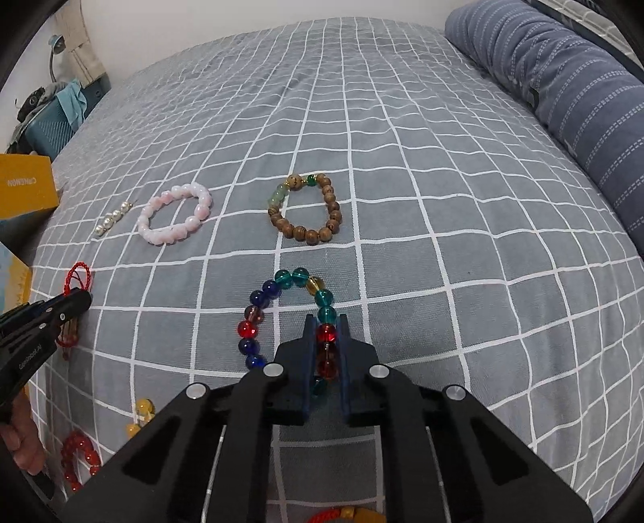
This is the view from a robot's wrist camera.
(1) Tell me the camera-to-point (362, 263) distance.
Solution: 145 millimetres.
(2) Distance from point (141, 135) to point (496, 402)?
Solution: 579 millimetres.
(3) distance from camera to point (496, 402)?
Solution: 97 millimetres.
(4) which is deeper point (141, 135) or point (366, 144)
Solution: Point (141, 135).
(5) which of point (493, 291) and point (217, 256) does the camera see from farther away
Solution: Point (217, 256).
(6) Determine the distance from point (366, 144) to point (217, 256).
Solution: 168 millimetres.
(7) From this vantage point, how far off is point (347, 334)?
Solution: 98 millimetres.
